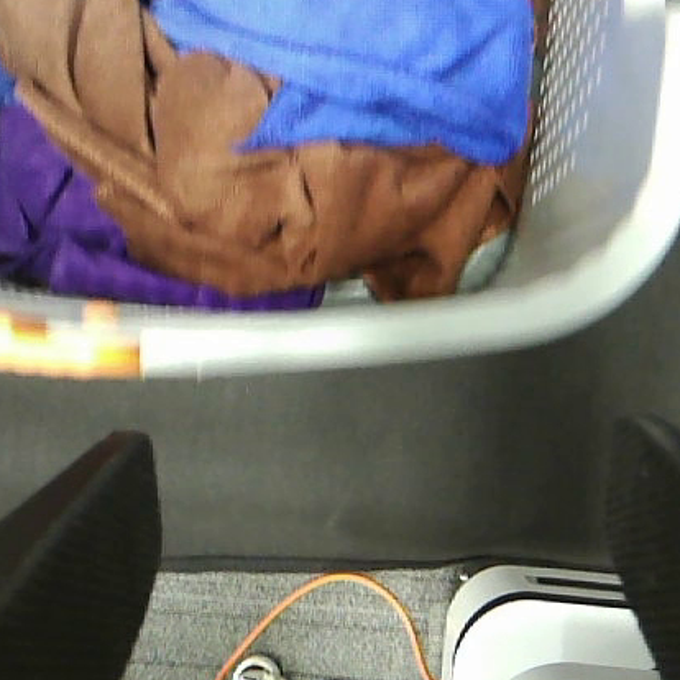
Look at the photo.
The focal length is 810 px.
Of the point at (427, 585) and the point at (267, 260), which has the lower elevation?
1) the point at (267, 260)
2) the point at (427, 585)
2
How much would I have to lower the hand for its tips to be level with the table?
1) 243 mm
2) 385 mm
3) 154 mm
1
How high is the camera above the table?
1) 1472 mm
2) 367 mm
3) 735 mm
2
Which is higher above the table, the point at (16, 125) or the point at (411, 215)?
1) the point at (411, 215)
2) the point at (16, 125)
1
